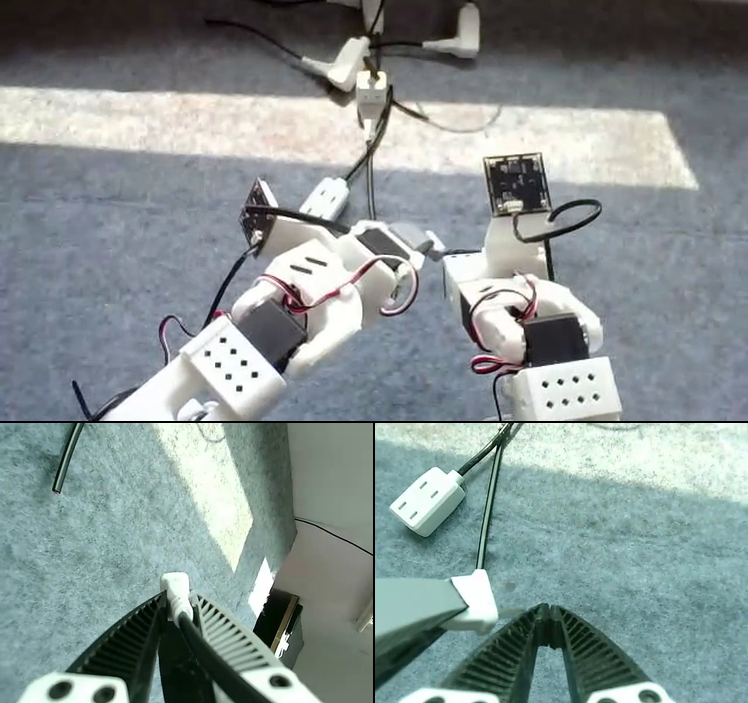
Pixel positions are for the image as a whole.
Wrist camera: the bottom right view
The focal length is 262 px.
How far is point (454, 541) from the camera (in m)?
0.21
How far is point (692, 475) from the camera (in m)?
0.22
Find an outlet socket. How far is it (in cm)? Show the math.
Position in the image: (427, 498)
Edges: (405, 524), (456, 472)
Apparent span = √((456 - 405)² + (524 - 472)²) = 73 px
True span ≈ 5.6 cm
Distance = focal length × true span / apparent span = 262 × 5.6 / 73 = 20.1 cm
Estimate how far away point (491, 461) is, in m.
0.23
